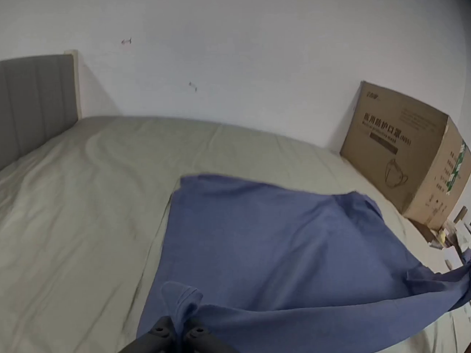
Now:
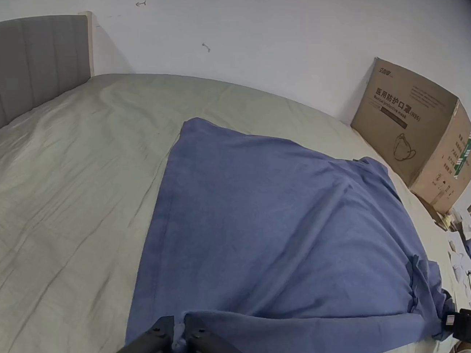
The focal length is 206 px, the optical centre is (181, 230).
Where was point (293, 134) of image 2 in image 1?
[286, 183]
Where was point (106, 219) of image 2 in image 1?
[100, 321]
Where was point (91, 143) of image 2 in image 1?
[77, 216]
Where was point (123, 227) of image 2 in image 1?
[118, 330]
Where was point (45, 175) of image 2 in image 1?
[32, 258]
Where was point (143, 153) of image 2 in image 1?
[132, 231]
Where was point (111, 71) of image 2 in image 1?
[99, 113]
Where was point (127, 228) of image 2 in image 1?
[122, 332]
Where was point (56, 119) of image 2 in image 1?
[42, 179]
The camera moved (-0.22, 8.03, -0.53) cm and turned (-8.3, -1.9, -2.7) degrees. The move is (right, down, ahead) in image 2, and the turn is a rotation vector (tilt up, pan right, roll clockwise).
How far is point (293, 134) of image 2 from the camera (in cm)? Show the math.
Match in image 1: (286, 183)
Lens distortion: too large to triangulate
Depth by eye ≈ 47.3 cm
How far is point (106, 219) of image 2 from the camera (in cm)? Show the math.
Match in image 1: (100, 321)
Lens distortion: too large to triangulate
Depth by eye ≈ 23.0 cm
